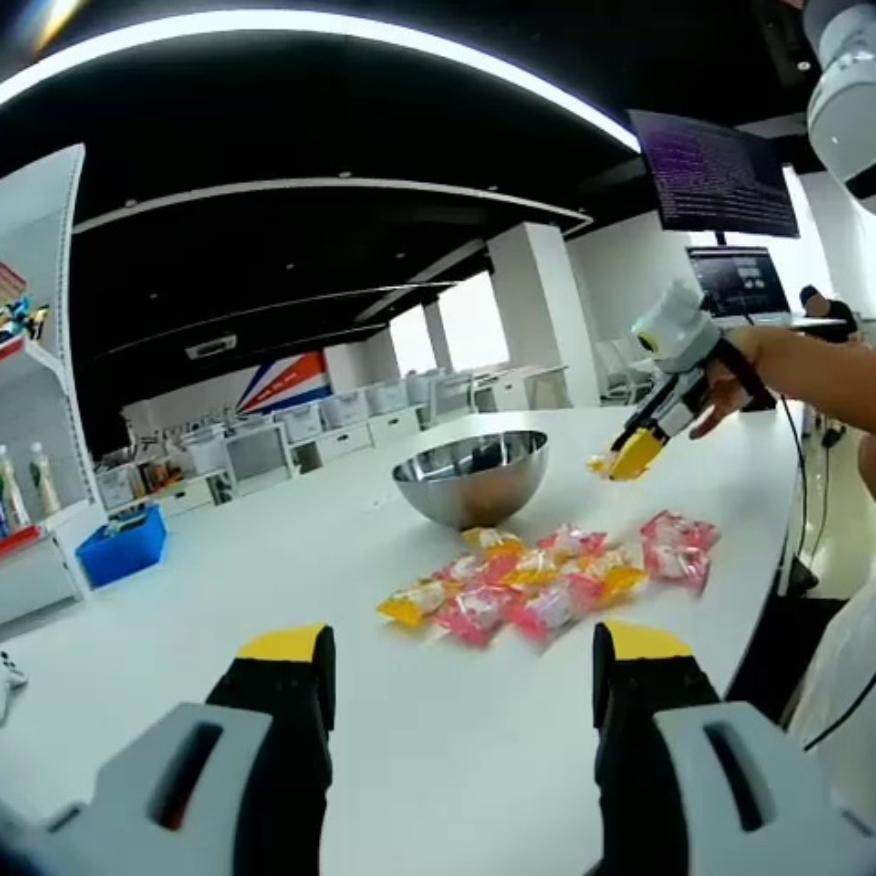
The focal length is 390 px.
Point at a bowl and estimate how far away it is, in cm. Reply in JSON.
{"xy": [469, 482], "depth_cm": 38.9}
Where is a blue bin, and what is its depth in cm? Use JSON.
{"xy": [141, 539], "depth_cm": 55.3}
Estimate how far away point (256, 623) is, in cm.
33.6
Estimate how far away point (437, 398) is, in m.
3.035
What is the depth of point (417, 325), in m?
5.686
